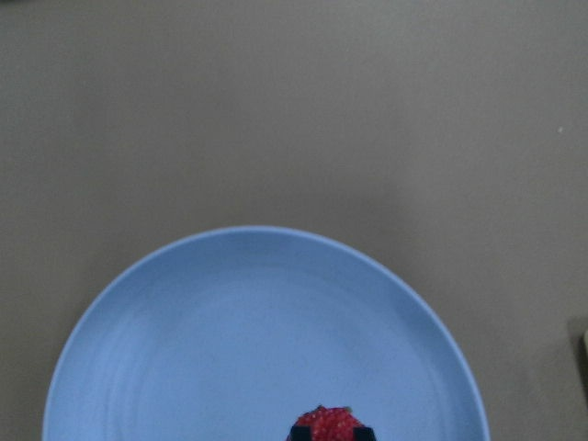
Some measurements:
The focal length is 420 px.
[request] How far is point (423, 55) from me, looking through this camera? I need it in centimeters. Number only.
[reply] 23.9
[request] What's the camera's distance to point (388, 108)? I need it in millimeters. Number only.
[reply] 240
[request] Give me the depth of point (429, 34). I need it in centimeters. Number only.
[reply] 24.0
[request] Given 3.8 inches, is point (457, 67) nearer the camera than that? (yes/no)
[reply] no
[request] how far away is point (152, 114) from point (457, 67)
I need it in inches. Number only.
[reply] 7.1
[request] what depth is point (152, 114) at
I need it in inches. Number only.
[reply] 10.2
